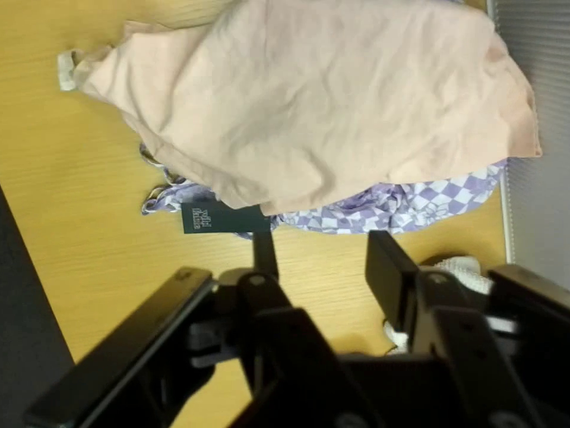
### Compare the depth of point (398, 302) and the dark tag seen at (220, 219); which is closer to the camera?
point (398, 302)

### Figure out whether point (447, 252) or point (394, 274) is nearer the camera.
point (394, 274)

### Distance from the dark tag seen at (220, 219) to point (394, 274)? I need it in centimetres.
33.8 cm

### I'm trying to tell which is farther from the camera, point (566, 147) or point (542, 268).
point (542, 268)

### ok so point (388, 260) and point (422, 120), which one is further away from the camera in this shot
point (422, 120)

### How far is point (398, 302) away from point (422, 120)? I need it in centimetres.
25.2 cm

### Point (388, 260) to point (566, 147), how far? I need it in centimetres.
30.8 cm

